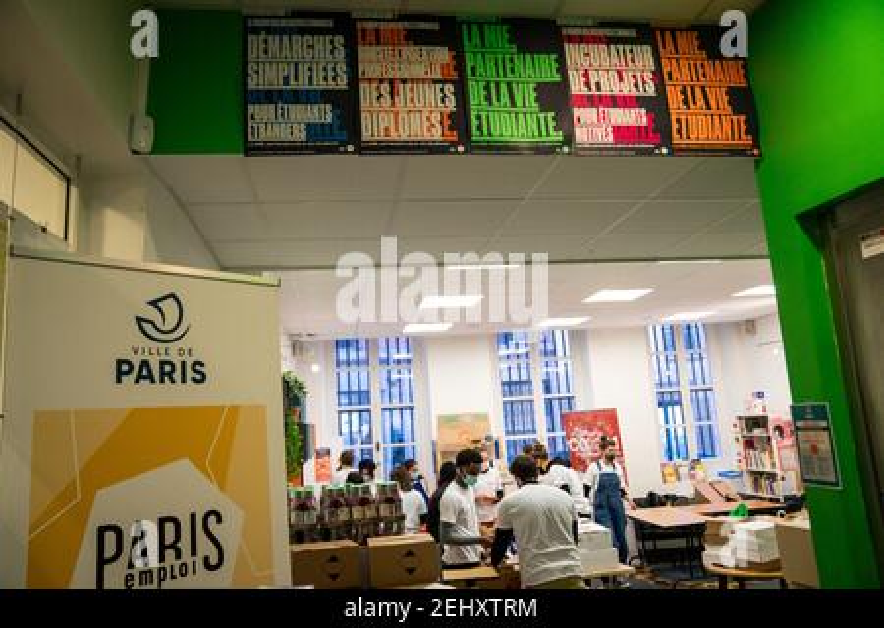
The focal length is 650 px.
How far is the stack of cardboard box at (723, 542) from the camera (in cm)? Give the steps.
Opposite edges: (726, 517), (726, 567)
True size ≈ 37.4 cm
Size in the image = 567 − 517 = 50 px
Depth = focal length × true size / size in the image = 650 × 37.4 / 50 = 486.2 cm
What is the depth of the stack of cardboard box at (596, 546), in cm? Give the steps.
Opposite edges: (589, 520), (589, 573)
True size ≈ 37.5 cm
Size in the image = 573 − 520 = 53 px
Depth = focal length × true size / size in the image = 650 × 37.5 / 53 = 459.9 cm
